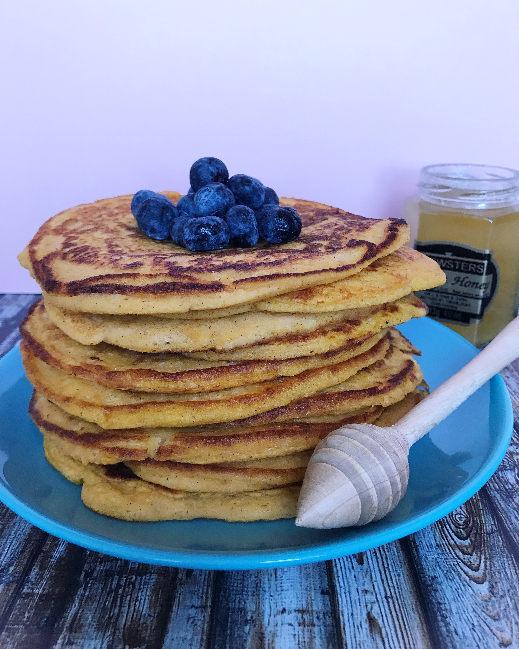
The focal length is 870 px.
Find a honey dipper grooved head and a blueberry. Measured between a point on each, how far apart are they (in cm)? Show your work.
Honey dipper grooved head: pixel (354, 477), depth ≈ 24.3 cm
Blueberry: pixel (206, 233), depth ≈ 29.2 cm
Gap in the image plane ≈ 8.6 cm
Depth gap = 29.2 − 24.3 = 4.9 cm
Distance = √(gap in the image plane² + depth gap²) = √(8.6² + 4.9²) = 9.9 cm
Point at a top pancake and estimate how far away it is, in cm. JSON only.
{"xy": [185, 276], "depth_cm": 26.5}
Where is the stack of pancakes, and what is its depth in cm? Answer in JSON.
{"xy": [214, 357], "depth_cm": 26.8}
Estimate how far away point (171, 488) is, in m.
0.273
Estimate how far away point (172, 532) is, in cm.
26.3
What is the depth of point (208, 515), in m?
0.269
